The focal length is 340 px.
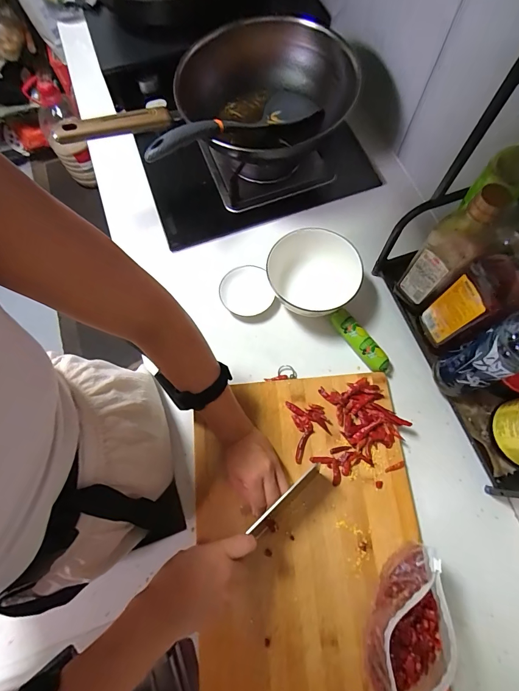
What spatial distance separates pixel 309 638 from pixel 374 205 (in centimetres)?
69.6

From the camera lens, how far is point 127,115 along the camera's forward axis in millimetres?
524

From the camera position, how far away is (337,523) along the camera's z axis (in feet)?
1.56

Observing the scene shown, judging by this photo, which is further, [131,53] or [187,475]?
[131,53]

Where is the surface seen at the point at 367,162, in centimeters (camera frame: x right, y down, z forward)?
(22.1, -37.5, 69.7)

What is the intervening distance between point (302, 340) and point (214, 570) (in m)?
0.36

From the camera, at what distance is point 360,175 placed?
0.69m

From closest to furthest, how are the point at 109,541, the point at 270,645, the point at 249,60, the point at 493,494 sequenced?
1. the point at 109,541
2. the point at 270,645
3. the point at 493,494
4. the point at 249,60

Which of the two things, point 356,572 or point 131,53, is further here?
point 131,53

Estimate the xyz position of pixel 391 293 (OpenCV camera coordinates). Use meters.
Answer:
(0.233, -0.092, 0.598)

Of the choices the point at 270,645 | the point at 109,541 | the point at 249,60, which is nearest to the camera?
the point at 109,541

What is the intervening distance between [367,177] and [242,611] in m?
0.77

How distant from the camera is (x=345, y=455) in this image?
1.642 ft

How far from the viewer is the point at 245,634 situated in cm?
43.4

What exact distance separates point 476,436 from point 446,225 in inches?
12.20

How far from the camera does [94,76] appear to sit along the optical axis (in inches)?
36.16

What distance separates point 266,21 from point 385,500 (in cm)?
84.9

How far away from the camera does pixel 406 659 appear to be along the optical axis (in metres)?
0.38

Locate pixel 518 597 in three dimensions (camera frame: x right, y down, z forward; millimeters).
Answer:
(343, 335, 451)

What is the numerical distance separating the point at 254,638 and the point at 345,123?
0.88 m

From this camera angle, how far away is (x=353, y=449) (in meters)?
0.50

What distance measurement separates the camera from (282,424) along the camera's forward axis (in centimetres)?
52.1

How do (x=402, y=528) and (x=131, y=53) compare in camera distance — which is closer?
(x=402, y=528)
